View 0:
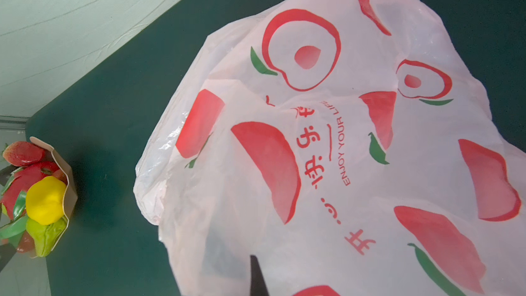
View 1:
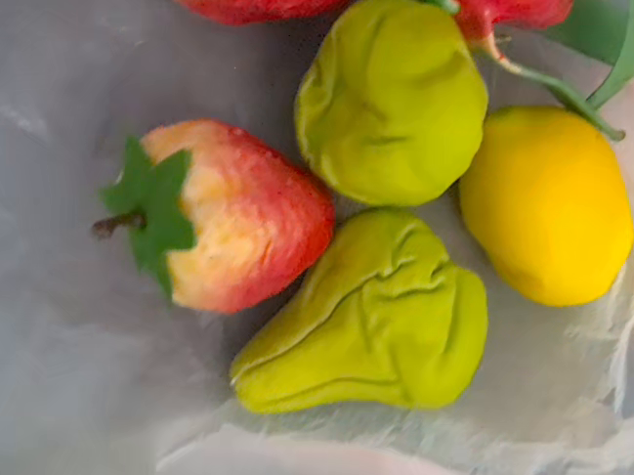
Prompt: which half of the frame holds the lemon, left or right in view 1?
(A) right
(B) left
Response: (A) right

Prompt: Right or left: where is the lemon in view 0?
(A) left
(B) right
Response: (A) left

